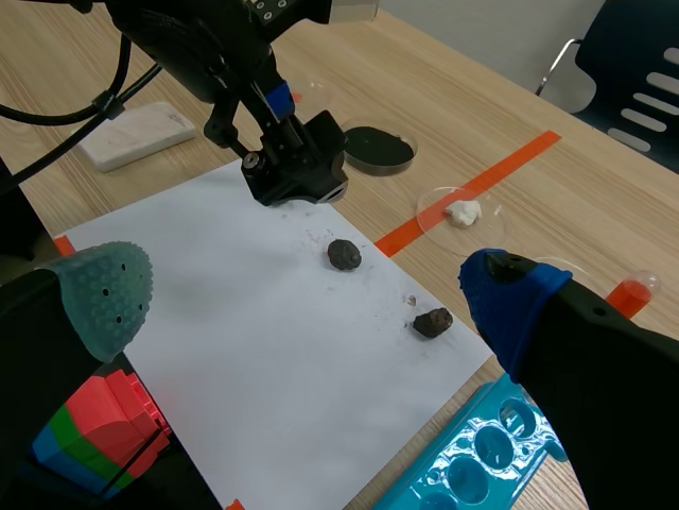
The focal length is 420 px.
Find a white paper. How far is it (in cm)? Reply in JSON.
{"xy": [283, 366], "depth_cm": 29.4}
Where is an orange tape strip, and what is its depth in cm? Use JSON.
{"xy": [404, 234], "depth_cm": 38.9}
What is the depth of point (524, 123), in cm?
53.8
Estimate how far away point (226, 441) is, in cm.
25.9
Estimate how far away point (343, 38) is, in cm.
62.0
